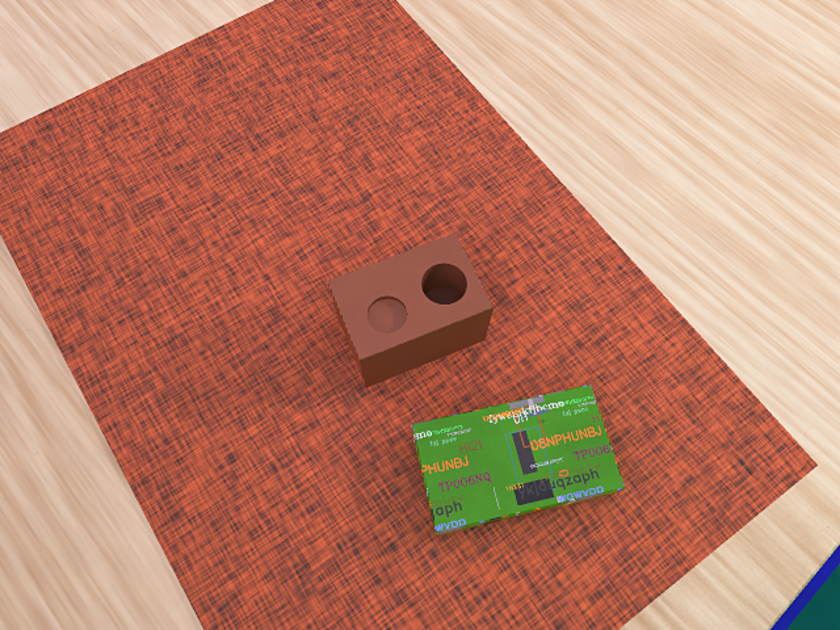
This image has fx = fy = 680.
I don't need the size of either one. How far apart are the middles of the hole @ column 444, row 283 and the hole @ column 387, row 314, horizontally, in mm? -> ~41 millimetres
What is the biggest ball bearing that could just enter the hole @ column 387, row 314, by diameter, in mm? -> ~25 millimetres
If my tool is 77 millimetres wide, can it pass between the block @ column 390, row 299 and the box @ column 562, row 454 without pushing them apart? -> No
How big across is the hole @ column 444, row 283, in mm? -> ~29 millimetres
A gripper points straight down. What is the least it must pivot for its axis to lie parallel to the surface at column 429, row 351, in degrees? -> ~0 degrees
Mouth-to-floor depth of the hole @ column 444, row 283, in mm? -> ~35 millimetres
